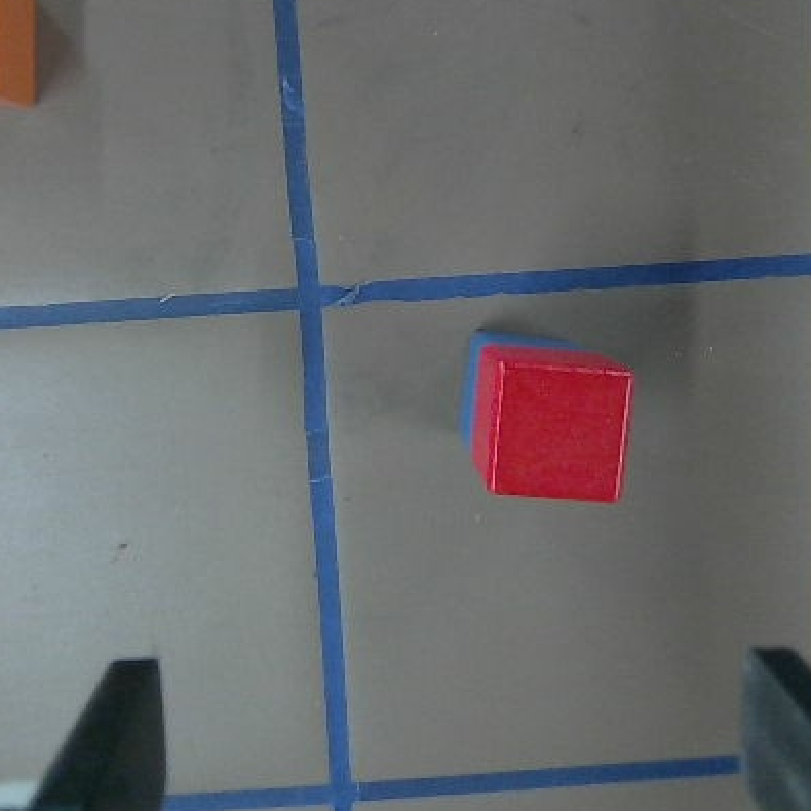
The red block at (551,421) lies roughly 0.19 m from the fingertips.
